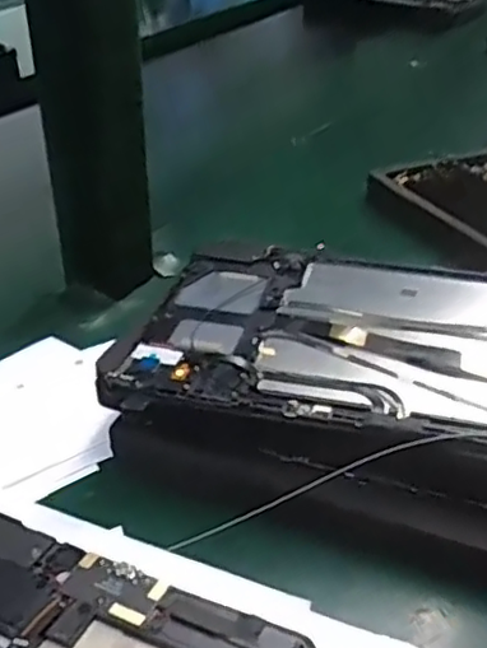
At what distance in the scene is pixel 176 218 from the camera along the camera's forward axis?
2.473 meters

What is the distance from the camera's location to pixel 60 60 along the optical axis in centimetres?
43.1

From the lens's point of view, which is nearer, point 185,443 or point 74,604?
point 74,604

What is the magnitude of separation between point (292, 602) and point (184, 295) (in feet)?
0.574

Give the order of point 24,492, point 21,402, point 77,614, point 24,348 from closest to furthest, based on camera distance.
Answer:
point 77,614 → point 24,492 → point 21,402 → point 24,348

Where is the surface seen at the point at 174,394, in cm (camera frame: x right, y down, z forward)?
(-3.0, 3.1, 33.7)

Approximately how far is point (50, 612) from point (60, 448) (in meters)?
0.116

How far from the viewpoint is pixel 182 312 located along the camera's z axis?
1.301 ft

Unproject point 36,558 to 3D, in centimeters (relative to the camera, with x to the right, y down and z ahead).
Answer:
(-7.8, 8.9, 29.1)

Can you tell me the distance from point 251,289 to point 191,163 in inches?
79.72

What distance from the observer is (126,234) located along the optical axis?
47.9 cm

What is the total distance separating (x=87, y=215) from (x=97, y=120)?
56 mm

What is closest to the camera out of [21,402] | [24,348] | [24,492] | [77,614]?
[77,614]

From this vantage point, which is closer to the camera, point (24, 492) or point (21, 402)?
point (24, 492)

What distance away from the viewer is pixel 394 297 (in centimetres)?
41.2

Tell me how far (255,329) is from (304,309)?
30 mm

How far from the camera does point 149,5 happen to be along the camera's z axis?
1.700m

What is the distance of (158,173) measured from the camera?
7.910 feet

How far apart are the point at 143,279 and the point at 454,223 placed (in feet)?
0.734

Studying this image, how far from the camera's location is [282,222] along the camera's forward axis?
2.304m

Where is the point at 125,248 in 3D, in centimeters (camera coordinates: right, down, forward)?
(-7.0, -4.4, 48.2)

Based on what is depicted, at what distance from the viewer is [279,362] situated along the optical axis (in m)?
0.362

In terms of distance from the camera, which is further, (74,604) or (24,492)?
(24,492)
